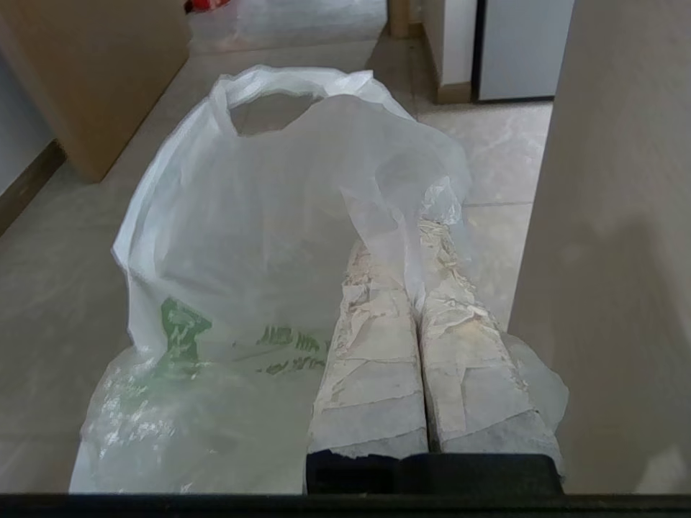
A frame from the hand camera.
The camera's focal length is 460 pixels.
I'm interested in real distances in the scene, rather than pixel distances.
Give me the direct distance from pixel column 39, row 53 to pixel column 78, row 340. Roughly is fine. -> About 77 centimetres.
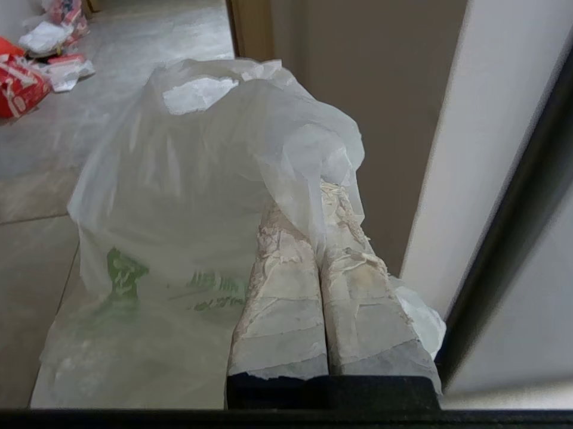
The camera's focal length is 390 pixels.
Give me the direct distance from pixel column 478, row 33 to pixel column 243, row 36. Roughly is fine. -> About 67 centimetres.
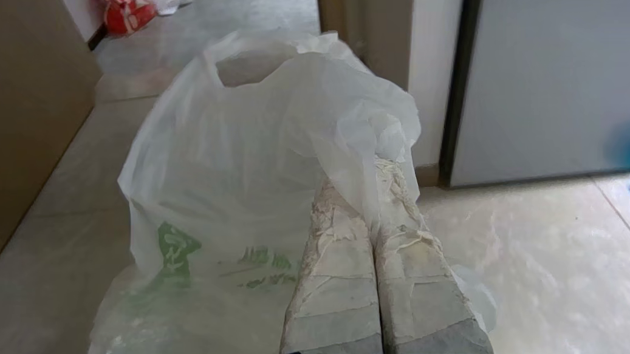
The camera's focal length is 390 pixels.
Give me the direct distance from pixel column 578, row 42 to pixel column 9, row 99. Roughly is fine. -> About 146 centimetres.
